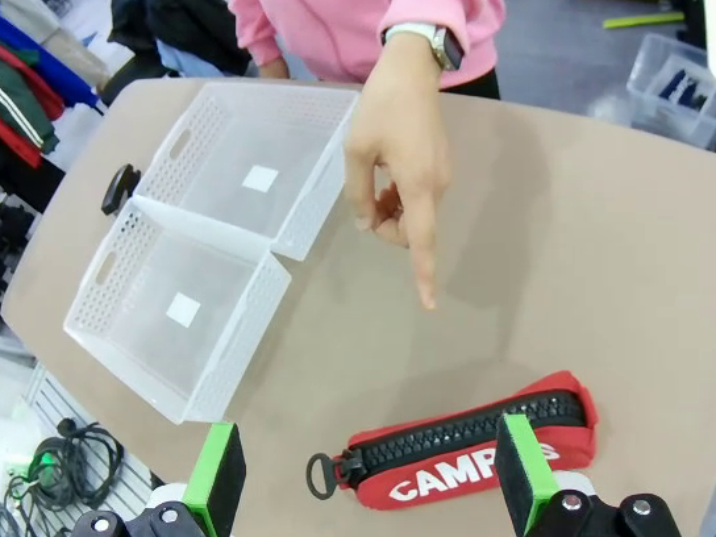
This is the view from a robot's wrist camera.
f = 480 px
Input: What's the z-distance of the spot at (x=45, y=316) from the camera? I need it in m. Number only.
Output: 0.737
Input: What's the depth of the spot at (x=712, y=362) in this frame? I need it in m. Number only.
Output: 0.353
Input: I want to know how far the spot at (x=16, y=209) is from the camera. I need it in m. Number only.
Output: 2.716
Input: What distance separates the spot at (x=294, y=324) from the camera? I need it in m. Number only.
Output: 0.534
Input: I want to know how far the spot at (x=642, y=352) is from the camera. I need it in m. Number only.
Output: 0.385
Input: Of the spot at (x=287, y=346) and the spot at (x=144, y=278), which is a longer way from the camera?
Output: spot at (x=144, y=278)
